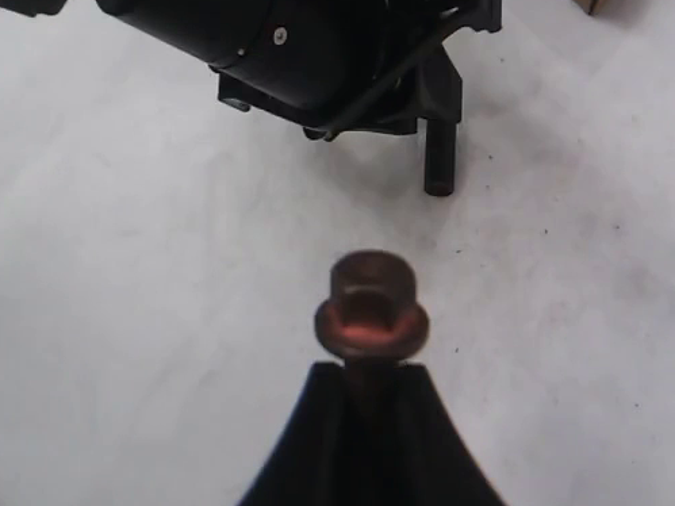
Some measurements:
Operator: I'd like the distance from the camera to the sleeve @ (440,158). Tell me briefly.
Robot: About 12.6 inches from the camera.
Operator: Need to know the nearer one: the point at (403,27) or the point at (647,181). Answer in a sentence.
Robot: That would be the point at (403,27).
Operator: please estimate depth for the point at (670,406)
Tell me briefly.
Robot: 11.5 inches or so.
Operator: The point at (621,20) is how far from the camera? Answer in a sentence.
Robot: I'd say 12.5 inches.
